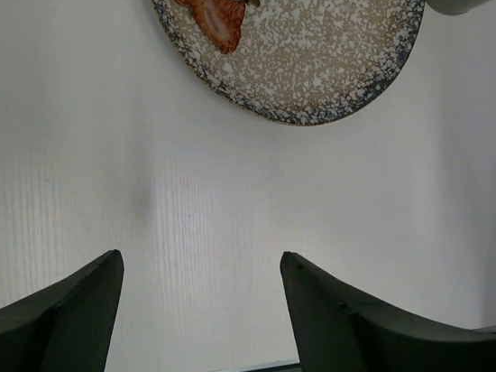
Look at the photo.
| the speckled plate seen at x=314, y=59 left or right of hand | Right. |
| the speckled plate seen at x=314, y=59 approach-axis distance ahead of gripper | 9.7in. |
